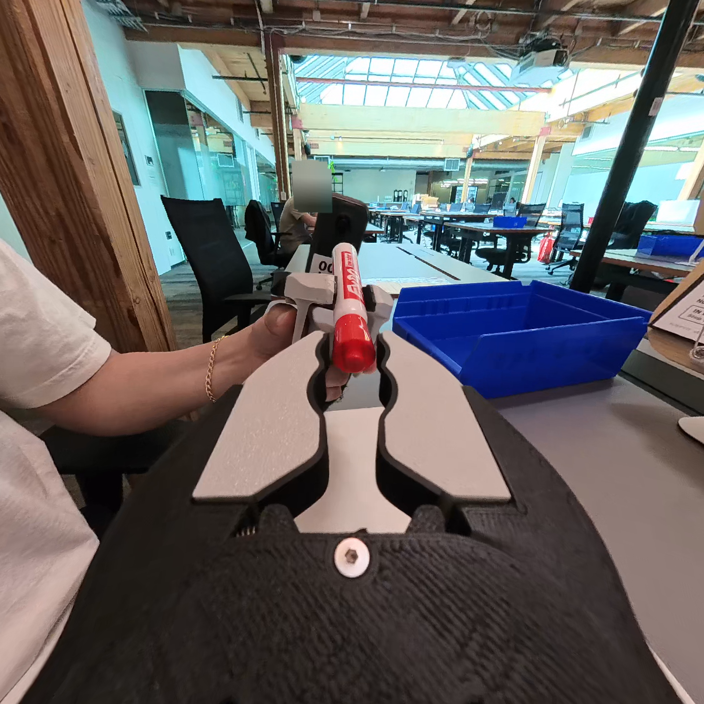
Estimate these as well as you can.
farther from viewpoint point (277, 348) vs point (612, 321) - point (612, 321)
measured depth of point (630, 291) - 2.063 meters
depth at point (527, 210) - 3.576 meters
distant one of point (614, 13), point (201, 392) - point (614, 13)
point (612, 321) → point (201, 392) length - 0.494 meters
distance from camera to point (310, 596) - 0.045 meters
Euclidean distance point (277, 348) to point (310, 596) - 0.232 meters
